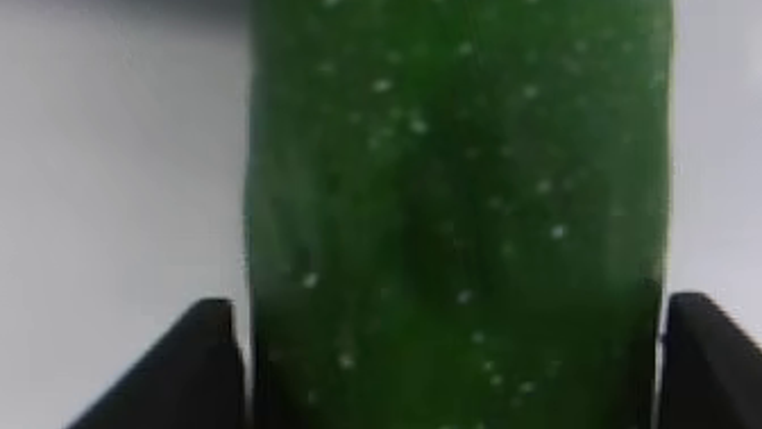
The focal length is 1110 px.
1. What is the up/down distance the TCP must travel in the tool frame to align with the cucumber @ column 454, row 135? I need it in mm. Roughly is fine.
Up: 35 mm
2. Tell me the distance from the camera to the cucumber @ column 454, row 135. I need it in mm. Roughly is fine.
94 mm
